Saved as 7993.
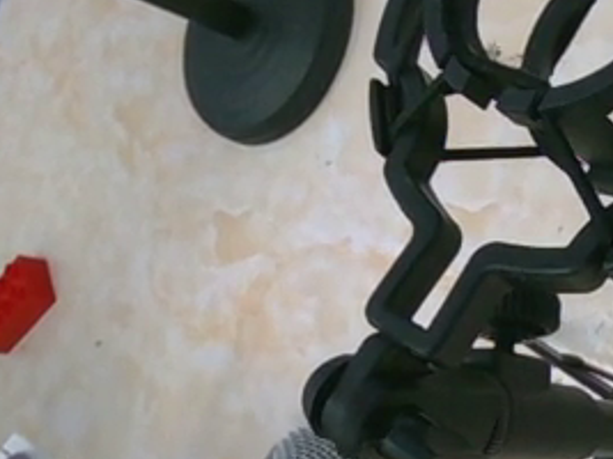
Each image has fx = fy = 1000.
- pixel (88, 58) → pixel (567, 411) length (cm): 49
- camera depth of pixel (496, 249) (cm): 17
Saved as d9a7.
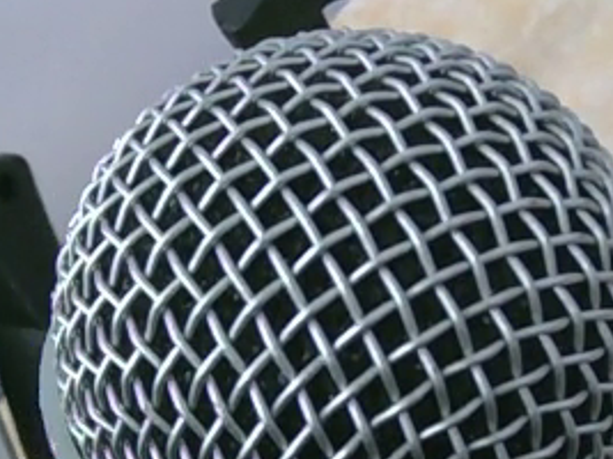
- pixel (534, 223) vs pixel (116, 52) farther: pixel (116, 52)
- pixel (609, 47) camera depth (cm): 58
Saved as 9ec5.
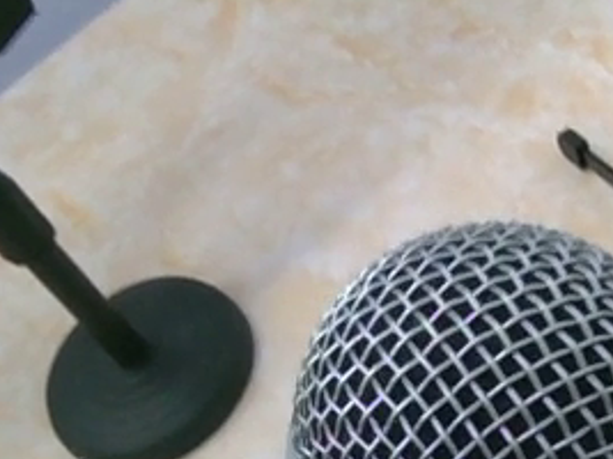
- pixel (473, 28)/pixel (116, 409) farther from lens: pixel (473, 28)
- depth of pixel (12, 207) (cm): 41
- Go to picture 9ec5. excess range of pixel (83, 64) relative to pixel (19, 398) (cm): 18
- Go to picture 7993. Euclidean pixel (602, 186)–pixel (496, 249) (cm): 2
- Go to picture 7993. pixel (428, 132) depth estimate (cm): 19
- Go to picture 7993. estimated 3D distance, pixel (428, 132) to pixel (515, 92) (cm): 3
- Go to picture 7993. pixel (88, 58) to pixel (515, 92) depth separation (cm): 47
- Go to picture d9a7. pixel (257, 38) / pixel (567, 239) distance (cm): 32
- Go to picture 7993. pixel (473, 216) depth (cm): 40
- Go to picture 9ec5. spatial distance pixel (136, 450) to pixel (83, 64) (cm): 34
